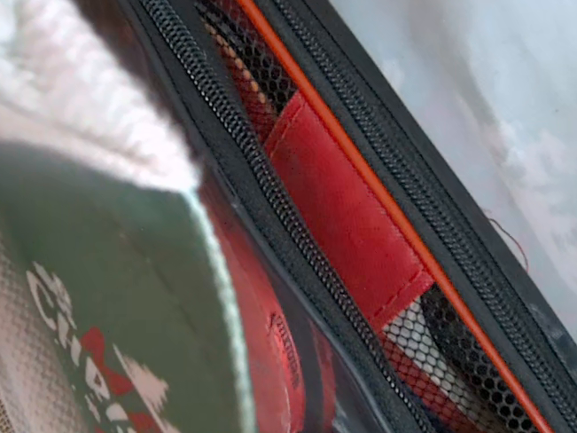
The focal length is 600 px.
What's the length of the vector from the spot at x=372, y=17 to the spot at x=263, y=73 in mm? 38 millimetres
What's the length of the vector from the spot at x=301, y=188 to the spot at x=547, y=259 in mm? 64 millimetres
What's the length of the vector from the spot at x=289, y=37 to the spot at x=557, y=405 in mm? 94 millimetres
